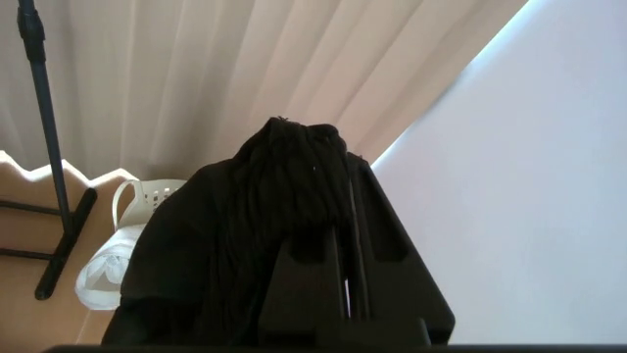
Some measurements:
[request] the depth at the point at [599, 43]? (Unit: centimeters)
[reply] 66
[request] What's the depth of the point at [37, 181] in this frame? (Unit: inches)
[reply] 46
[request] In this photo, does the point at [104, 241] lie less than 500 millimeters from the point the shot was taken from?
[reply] no
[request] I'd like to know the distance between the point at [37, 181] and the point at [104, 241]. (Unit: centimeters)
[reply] 34
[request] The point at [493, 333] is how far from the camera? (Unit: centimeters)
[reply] 71
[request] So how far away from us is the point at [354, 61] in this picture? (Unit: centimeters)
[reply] 93
